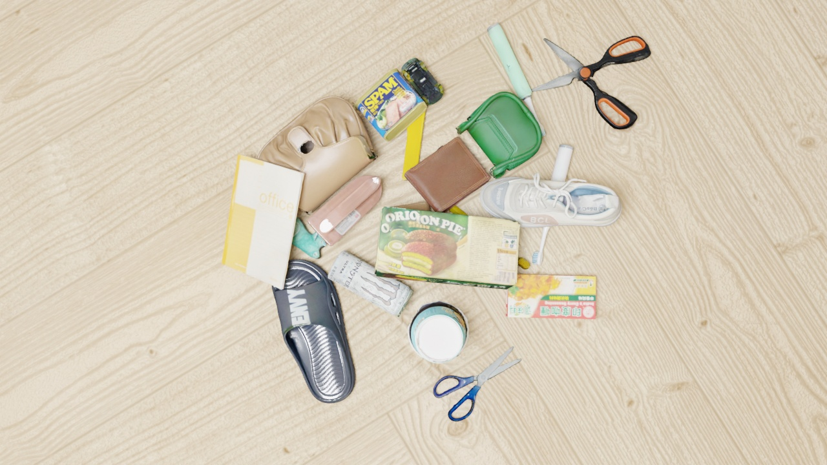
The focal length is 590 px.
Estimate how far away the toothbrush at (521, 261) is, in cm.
106.8
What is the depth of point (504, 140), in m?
1.017
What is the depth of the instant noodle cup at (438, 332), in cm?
100.9
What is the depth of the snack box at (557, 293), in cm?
105.5
